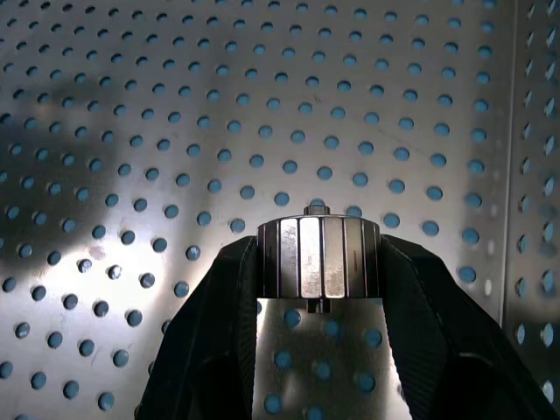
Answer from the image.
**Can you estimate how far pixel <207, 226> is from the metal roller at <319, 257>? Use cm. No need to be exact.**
7 cm

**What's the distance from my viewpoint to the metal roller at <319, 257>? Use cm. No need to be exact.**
9 cm

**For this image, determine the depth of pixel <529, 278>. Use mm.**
133 mm

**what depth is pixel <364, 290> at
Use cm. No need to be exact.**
9 cm

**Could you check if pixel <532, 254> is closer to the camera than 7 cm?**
no

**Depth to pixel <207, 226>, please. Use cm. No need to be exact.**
15 cm

